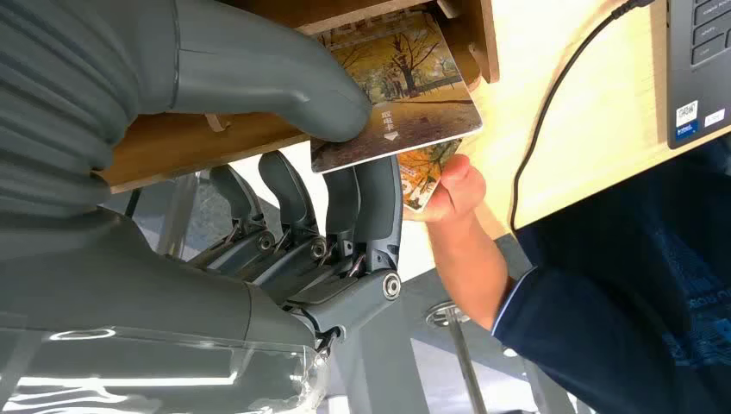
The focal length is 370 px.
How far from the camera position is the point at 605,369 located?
339mm

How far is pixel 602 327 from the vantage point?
0.345m

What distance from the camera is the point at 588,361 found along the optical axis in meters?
0.343

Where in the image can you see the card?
(405, 85)

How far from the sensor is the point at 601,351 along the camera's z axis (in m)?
0.342
